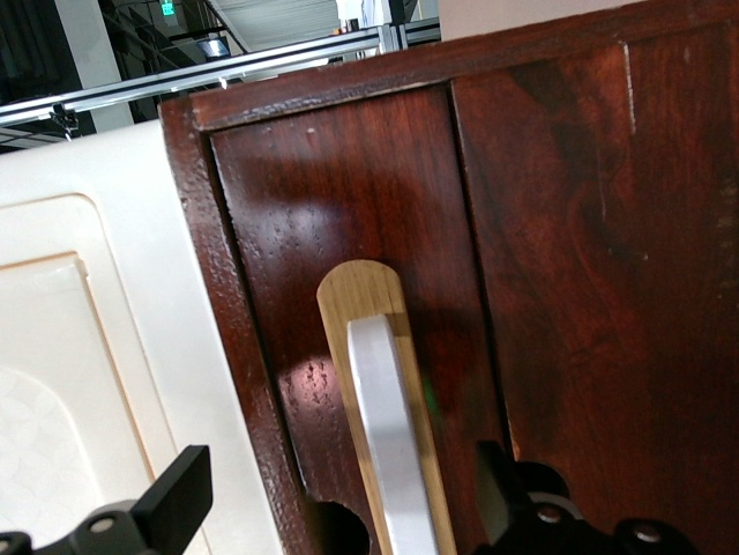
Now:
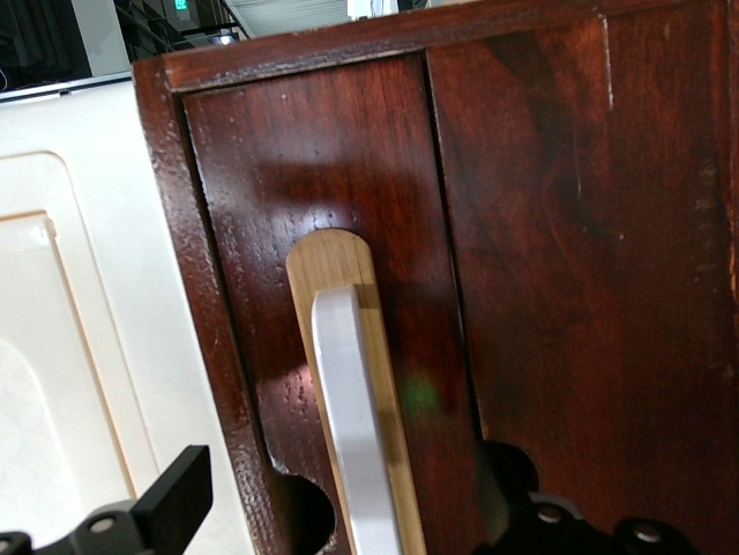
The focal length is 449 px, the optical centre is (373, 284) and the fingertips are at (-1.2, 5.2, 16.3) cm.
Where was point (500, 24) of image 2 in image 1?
[523, 54]
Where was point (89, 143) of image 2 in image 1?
[118, 184]
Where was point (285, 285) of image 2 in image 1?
[316, 315]
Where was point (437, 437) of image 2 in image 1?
[468, 458]
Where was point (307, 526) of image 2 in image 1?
[340, 552]
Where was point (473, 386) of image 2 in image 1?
[504, 408]
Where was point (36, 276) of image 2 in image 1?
[68, 317]
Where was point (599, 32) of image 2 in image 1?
[621, 59]
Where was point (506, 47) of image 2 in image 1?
[529, 76]
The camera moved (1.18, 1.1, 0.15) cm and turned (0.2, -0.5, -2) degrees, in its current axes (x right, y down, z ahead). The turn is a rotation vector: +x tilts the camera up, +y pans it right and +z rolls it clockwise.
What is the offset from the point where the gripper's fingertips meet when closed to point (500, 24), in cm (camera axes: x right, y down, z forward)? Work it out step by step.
Same point in image 1: (523, 54)
Lens distortion: small
Without the rotation = (523, 54) rotated by (-0.2, 0.5, 2) degrees = (535, 61)
Parallax in y = 61 - 24 = 37 px
Pixels from centre = 61 - 284 = -223 px
Depth = (focal length * move down - pixels from centre * move ahead) / parallax = (449 * 1.1 - (-223) * 0.15) / 37 = (493.9 - (-33.45)) / 37 = 527.35 / 37 = 14.3 cm
Right of the camera = (x - centre x) * depth / focal length = (500 - 373) * 14.3 / 449 = 4.0 cm
Down from the camera = (y - centre y) * depth / focal length = (24 - 284) * 14.3 / 449 = -8.3 cm
From the fingertips = (right, down, depth) - fingertips = (4.0, -8.3, 14.3) - (-1.2, 5.2, 16.3) = (5.2, -13.5, -2.0) cm
Between the fingers? no
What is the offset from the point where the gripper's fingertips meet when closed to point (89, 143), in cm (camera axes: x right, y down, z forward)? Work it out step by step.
Same point in image 1: (118, 184)
Lens distortion: small
Without the rotation = (118, 184) rotated by (-0.2, 0.5, 2) degrees = (127, 177)
Parallax in x = 127 - 89 = 38 px
Pixels from centre = 127 - 373 = -246 px
Depth = (focal length * move right - pixels from centre * move ahead) / parallax = (449 * 1.18 - (-246) * 0.15) / 38 = (529.82 - (-36.9)) / 38 = 566.72 / 38 = 14.9 cm
Right of the camera = (x - centre x) * depth / focal length = (89 - 373) * 14.9 / 449 = -9.4 cm
Down from the camera = (y - centre y) * depth / focal length = (143 - 284) * 14.9 / 449 = -4.7 cm
From the fingertips = (right, down, depth) - fingertips = (-9.4, -4.7, 14.9) - (-1.2, 5.2, 16.3) = (-8.2, -9.9, -1.4) cm
Between the fingers? no
